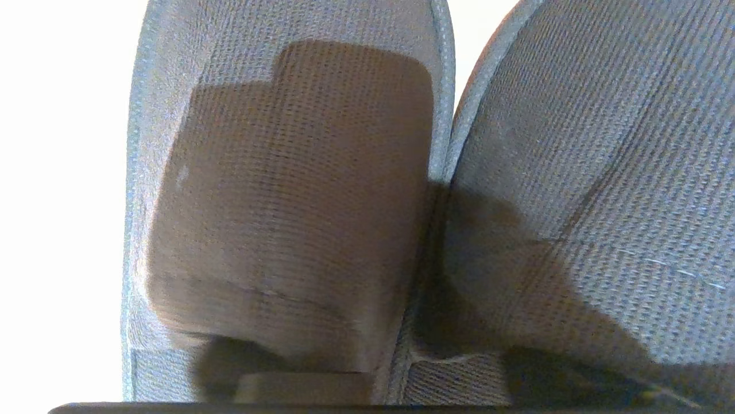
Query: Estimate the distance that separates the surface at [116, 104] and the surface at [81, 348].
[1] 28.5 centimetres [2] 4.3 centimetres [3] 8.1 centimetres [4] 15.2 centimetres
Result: 3
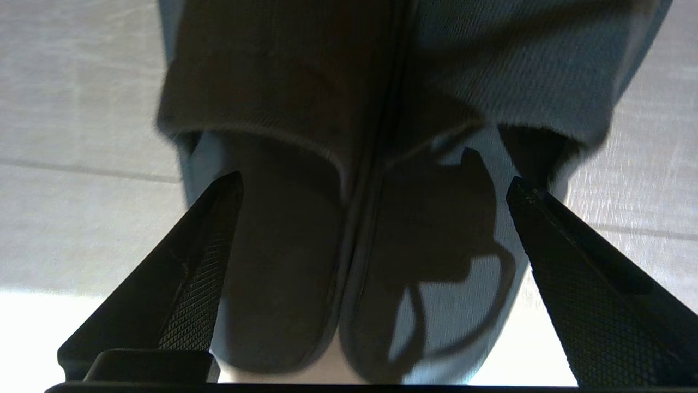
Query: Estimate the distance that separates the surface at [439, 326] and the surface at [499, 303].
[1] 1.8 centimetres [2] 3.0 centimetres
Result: 2
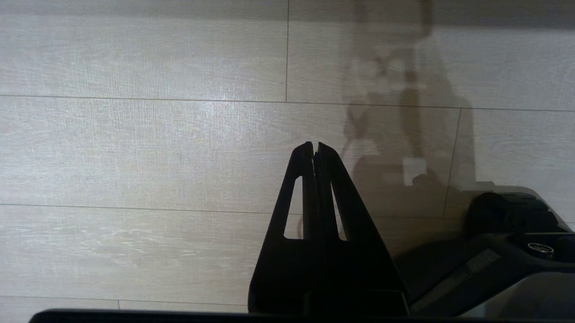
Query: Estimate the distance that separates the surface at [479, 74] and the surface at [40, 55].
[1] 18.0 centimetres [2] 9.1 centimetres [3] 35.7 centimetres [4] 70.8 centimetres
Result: 4
